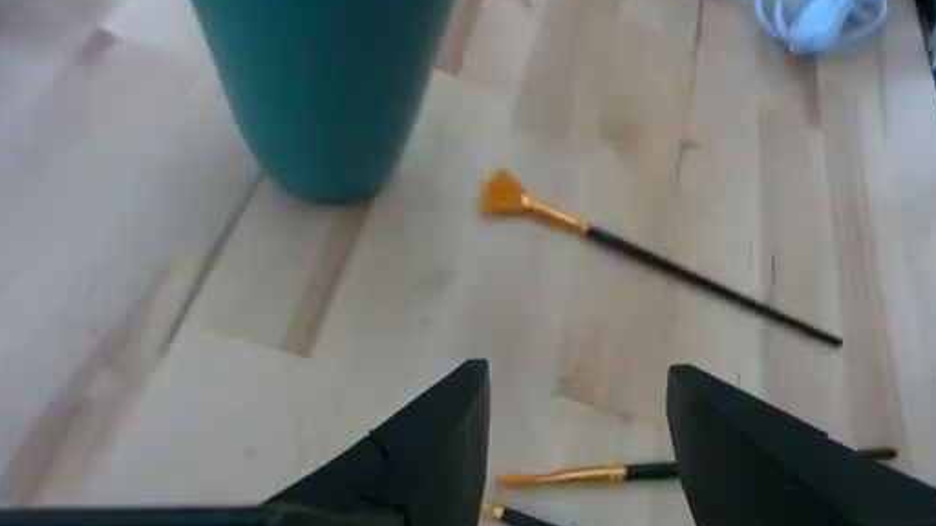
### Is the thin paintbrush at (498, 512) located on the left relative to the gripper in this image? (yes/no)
yes

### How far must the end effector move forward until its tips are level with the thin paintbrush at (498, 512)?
Something like 6.2cm.

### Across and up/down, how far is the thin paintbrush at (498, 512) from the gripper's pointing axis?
Go 1.9cm left and 8.3cm down.

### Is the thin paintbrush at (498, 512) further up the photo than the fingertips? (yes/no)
No.

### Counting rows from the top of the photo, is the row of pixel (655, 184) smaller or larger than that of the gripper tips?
The row number is smaller for pixel (655, 184).

